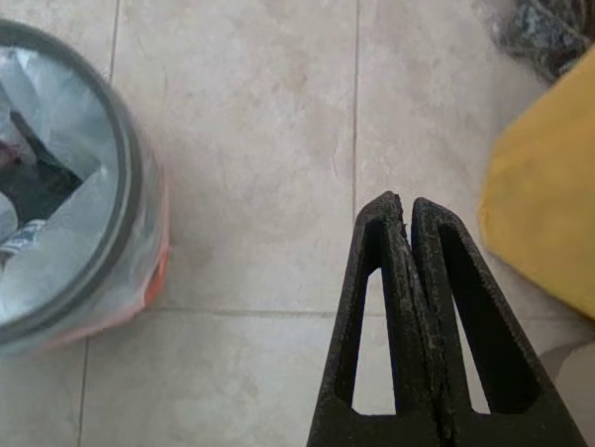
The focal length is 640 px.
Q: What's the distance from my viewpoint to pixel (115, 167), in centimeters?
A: about 55 cm
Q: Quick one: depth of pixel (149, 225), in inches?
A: about 21 in
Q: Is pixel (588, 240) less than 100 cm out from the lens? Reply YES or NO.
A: YES
